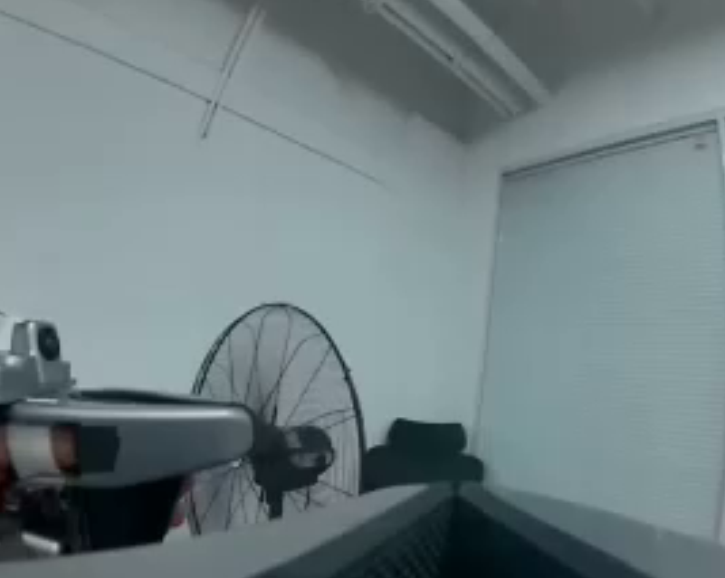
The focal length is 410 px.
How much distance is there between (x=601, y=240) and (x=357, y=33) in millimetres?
1678

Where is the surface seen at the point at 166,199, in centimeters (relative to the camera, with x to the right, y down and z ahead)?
(-73.4, -32.7, 150.0)

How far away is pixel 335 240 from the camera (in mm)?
1872

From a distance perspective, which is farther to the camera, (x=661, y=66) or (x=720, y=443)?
(x=661, y=66)

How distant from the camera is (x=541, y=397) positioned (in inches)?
63.05

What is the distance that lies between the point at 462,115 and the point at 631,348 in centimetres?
177.5

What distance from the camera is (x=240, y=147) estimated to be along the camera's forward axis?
166.9 cm

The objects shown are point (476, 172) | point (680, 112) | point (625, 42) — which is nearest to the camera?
point (680, 112)

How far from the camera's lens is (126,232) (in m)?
1.42

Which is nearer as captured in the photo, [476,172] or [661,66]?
[661,66]

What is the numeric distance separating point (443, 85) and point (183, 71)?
5.085 ft

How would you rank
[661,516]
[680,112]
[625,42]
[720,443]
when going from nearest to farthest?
[720,443]
[661,516]
[680,112]
[625,42]

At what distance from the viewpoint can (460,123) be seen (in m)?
2.42

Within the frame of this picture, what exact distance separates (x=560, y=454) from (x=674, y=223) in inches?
41.21

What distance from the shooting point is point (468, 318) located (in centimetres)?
201.6

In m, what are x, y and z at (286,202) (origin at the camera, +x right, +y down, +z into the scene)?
(-0.330, -0.369, 1.765)

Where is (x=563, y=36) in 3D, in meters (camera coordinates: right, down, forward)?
(1.062, -1.435, 1.885)

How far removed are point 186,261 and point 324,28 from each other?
1.37 metres

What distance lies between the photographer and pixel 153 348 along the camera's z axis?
143.0 cm

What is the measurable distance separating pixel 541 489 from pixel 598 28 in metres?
2.32

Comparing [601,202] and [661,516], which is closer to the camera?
[661,516]

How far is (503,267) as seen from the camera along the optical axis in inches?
75.81

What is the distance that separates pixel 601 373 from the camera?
55.33 inches
